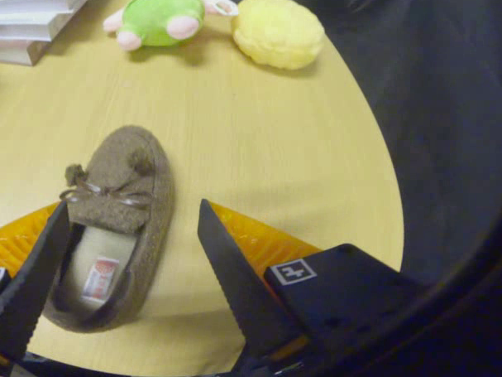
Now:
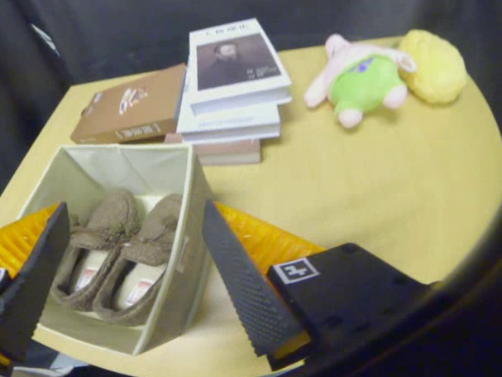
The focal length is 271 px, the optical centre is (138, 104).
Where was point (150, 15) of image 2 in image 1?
out of view
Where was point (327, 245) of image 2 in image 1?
[42, 148]
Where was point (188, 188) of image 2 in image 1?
out of view
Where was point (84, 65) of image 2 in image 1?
out of view
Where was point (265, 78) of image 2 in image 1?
out of view
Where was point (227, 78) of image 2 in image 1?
out of view
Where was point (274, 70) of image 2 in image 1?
out of view
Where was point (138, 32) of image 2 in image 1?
out of view
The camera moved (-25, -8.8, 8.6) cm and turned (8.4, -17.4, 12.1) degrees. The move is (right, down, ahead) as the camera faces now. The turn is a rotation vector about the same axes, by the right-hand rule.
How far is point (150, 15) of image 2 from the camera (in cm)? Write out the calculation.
In image 1: out of view, so can't triangulate
Depth by eye ≈ 84.2 cm
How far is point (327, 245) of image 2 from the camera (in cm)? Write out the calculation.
In image 1: (42, 148)
Lens distortion: too large to triangulate
Depth by eye ≈ 24.5 cm
